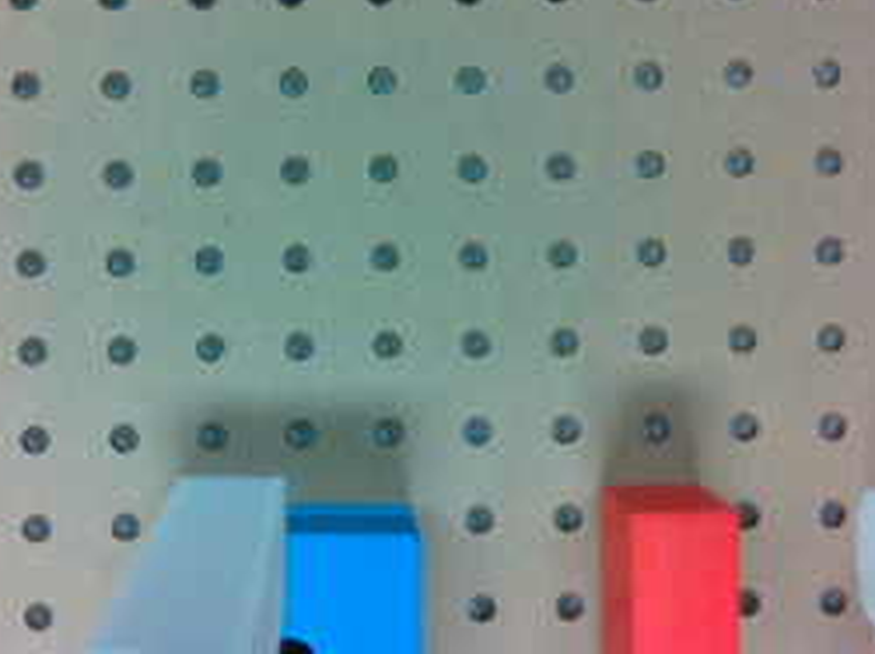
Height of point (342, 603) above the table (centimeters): 3
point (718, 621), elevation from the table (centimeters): 3
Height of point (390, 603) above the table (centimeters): 3
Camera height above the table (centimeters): 30
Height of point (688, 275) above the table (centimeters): 0
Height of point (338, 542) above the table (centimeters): 3
